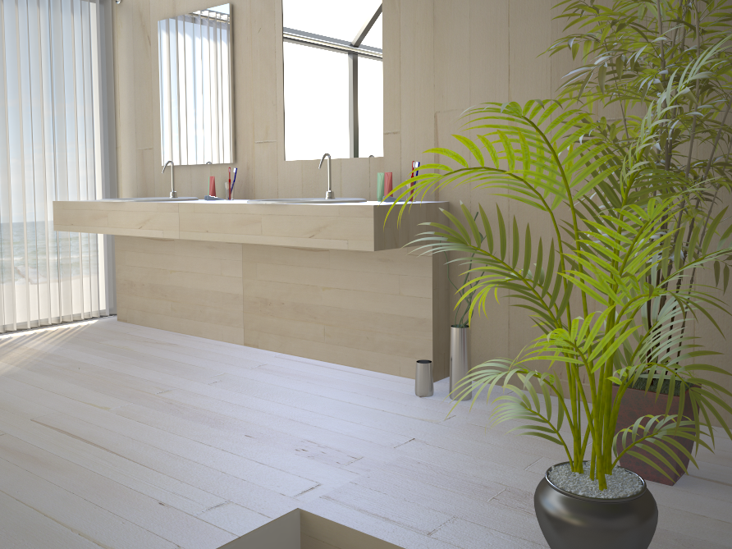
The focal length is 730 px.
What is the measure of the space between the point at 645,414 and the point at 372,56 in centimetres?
205

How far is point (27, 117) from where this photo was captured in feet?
13.7

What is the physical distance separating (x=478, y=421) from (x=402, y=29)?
1.74 metres

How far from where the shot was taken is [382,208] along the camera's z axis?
280cm

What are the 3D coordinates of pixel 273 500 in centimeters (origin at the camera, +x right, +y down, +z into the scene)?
(-25, 61, 201)

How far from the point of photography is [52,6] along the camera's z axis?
14.0 feet

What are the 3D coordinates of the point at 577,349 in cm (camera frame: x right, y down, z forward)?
(41, 14, 143)

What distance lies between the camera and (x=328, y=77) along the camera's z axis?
3.52 m

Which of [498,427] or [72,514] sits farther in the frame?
[498,427]

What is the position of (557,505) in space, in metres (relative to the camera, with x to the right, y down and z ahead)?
(0.40, 0.48, 1.55)

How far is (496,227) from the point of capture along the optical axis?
9.93 feet

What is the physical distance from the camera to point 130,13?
4.49 metres

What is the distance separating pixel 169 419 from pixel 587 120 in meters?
1.79

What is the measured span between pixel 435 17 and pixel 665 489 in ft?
6.81

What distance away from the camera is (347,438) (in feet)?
8.16

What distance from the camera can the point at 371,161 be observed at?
341cm

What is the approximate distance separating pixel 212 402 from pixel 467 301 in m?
1.09

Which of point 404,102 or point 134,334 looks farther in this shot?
point 134,334

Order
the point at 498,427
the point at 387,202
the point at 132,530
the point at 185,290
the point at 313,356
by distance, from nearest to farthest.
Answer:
the point at 132,530 < the point at 498,427 < the point at 387,202 < the point at 313,356 < the point at 185,290

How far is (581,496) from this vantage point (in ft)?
5.01

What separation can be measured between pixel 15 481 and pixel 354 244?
4.54ft

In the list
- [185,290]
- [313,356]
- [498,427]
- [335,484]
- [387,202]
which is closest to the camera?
[335,484]

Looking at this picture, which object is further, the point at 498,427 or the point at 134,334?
the point at 134,334
